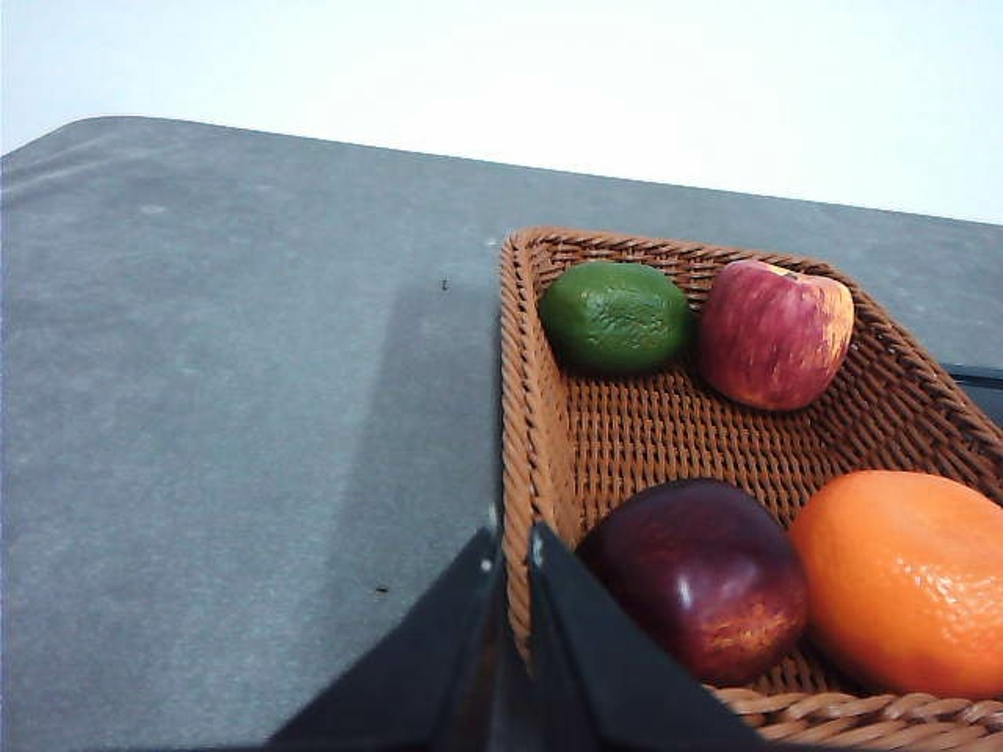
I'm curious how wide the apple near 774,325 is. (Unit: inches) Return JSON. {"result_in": 2.7}
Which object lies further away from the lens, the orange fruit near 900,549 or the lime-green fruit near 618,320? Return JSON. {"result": "lime-green fruit"}
